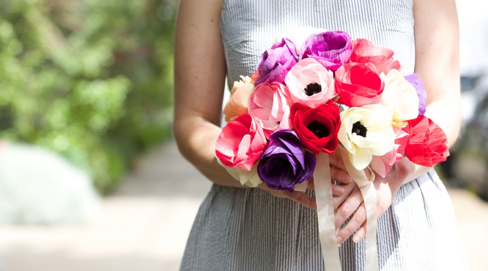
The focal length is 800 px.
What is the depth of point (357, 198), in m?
1.25
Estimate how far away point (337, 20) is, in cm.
142.8
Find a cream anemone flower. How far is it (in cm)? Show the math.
Position in the image: (366, 133)
Edges: (358, 169), (373, 104)
Apparent size = √((373 - 358)² + (169 - 104)²) = 67 px
Real size ≈ 9.8 cm
Depth = focal length × real size / apparent size = 800 × 9.8 / 67 = 117.0 cm
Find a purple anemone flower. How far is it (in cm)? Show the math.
Position in the image: (285, 161)
Edges: (280, 189), (291, 130)
Apparent size = √((291 - 280)² + (189 - 130)²) = 60 px
Real size ≈ 8.8 cm
Depth = focal length × real size / apparent size = 800 × 8.8 / 60 = 117.3 cm
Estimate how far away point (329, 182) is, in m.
1.23
